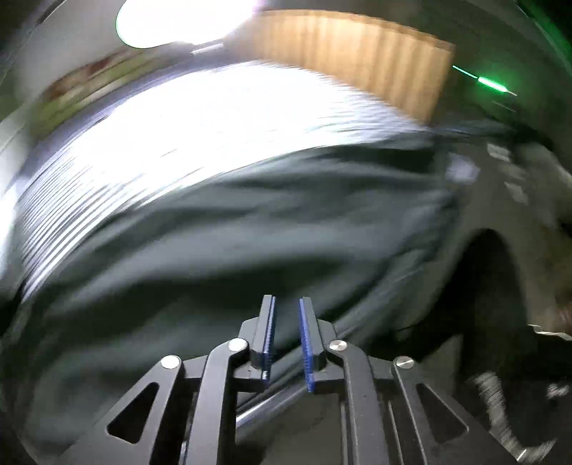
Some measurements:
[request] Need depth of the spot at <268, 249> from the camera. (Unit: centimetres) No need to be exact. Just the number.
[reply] 21
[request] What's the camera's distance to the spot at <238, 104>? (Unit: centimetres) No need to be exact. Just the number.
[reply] 39
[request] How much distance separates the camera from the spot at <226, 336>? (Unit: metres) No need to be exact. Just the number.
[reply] 0.17
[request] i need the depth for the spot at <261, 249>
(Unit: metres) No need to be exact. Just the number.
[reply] 0.21
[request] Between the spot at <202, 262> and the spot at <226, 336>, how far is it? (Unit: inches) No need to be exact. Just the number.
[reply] 3
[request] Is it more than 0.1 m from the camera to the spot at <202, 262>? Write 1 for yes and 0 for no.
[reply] 1
